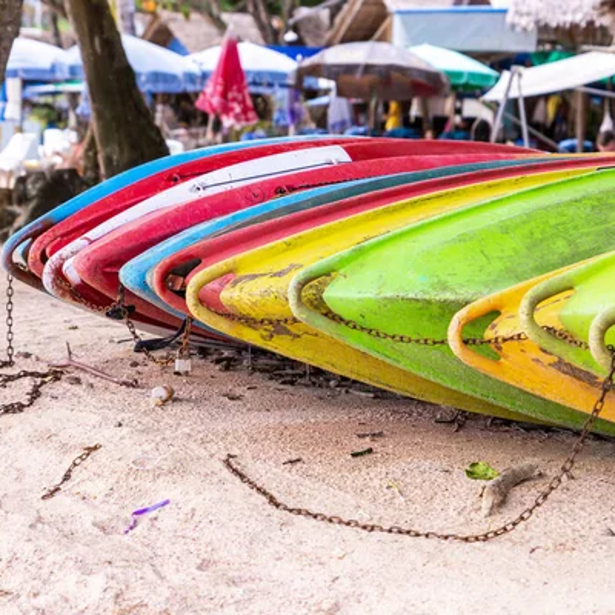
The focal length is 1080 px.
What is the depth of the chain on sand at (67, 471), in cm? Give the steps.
Edge pixels: (96, 443), (42, 500)
Actual size ≈ 29.2 cm
Size in pixels = √((96 - 42)² + (500 - 443)²) = 79 px
Distance from the camera = focal length · actual size / size in pixels = 1080 · 29.2 / 79 = 399.2 cm
